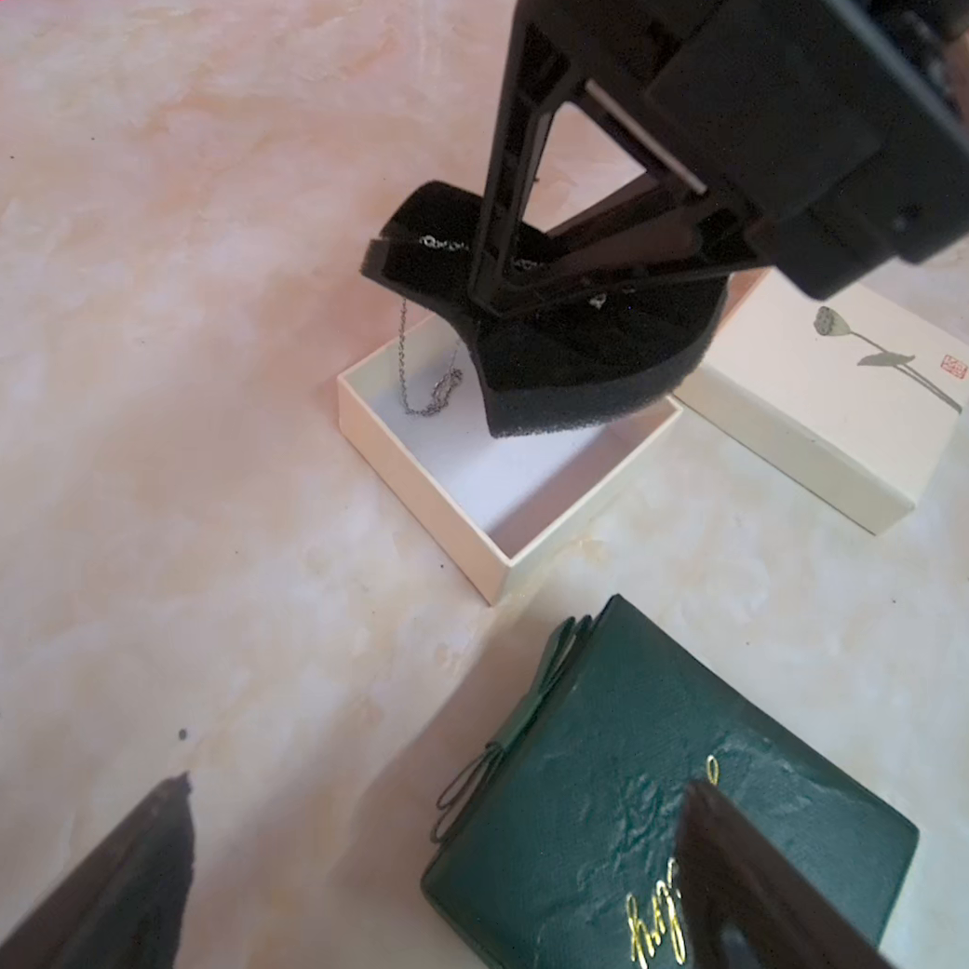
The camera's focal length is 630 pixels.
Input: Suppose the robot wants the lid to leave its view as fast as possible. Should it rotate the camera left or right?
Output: left
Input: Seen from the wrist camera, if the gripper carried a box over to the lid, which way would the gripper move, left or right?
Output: right
